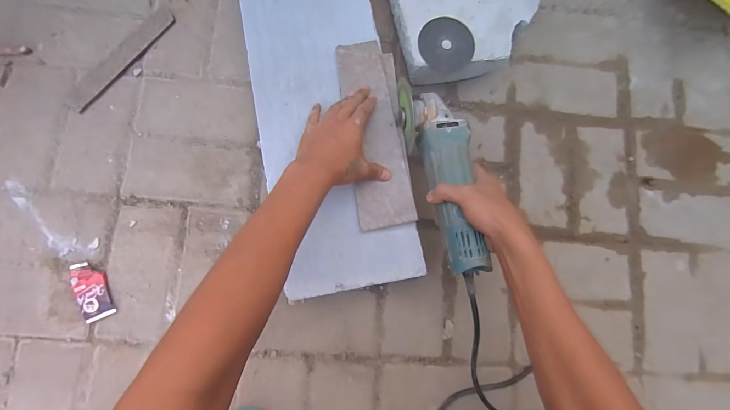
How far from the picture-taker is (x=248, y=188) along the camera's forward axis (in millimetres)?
548

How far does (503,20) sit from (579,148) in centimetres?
25.5

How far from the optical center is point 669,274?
1.875 ft

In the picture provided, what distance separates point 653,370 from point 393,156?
539mm

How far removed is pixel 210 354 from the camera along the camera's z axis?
0.220 metres

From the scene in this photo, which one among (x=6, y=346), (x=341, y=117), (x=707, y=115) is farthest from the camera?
(x=707, y=115)

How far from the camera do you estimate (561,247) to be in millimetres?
574

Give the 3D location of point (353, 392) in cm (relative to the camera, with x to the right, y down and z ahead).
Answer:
(-1.7, 28.4, 51.8)

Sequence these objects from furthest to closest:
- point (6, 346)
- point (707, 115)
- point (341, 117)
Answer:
point (707, 115), point (6, 346), point (341, 117)

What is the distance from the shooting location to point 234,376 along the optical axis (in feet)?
0.809

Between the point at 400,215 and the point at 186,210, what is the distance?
337 millimetres

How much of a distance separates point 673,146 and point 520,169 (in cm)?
28.5

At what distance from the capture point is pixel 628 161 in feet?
1.958

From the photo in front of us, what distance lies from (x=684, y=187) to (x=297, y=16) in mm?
705

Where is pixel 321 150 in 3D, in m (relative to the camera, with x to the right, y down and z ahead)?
(-0.050, -0.063, 0.397)

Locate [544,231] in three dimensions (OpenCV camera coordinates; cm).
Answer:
(30.4, 4.4, 57.9)

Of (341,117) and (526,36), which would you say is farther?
(526,36)

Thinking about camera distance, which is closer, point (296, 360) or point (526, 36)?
point (296, 360)

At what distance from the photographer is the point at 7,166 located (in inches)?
20.29

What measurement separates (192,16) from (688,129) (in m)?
0.883

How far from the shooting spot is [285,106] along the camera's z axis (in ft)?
1.622

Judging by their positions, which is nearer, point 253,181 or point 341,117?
point 341,117

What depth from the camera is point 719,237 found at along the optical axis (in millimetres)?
588
